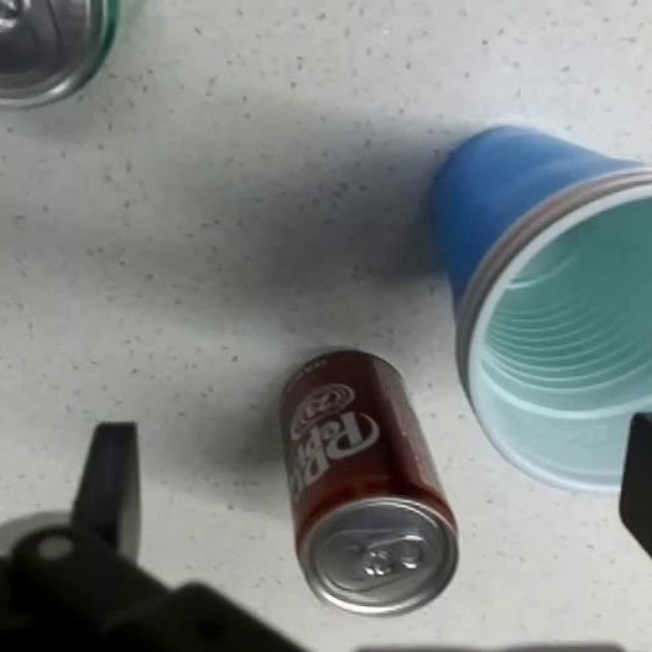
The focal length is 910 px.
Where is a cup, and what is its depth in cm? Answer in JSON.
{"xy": [630, 274], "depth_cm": 30.8}
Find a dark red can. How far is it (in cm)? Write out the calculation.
Position in the image: (371, 512)
Edges: (292, 509), (430, 458)
Apparent span = √((430 - 292)² + (509 - 458)²) = 147 px
Physical span ≈ 5.4 cm
Depth = focal length × physical span / apparent span = 910 × 5.4 / 147 = 33.4 cm
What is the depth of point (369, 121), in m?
0.35
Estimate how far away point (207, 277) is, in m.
0.38
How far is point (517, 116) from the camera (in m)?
0.35
